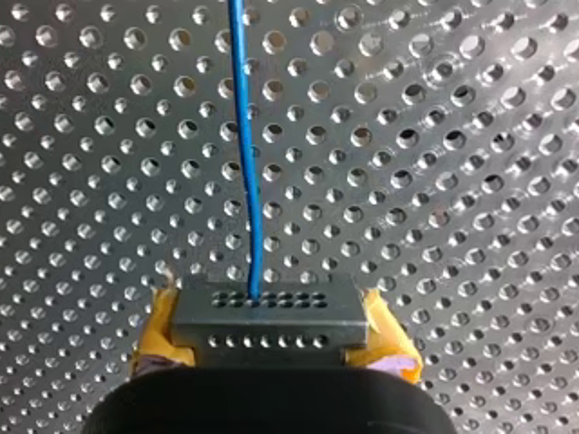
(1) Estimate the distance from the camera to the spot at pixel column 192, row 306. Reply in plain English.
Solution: The estimated depth of the spot at pixel column 192, row 306 from the camera is 118 mm.
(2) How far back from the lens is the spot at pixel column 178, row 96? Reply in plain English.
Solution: From where the picture was taken, the spot at pixel column 178, row 96 is about 245 mm away.
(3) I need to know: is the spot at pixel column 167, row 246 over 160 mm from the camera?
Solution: Yes
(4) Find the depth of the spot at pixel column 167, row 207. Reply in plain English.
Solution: The distance from the camera to the spot at pixel column 167, row 207 is 274 mm.
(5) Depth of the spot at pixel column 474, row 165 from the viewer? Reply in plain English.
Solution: The distance between the lens and the spot at pixel column 474, row 165 is 251 mm.
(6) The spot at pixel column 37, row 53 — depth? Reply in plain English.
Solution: Looking through the camera, the spot at pixel column 37, row 53 is about 241 mm away.
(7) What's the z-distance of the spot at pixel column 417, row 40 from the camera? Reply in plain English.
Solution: From where the picture was taken, the spot at pixel column 417, row 40 is about 226 mm away.
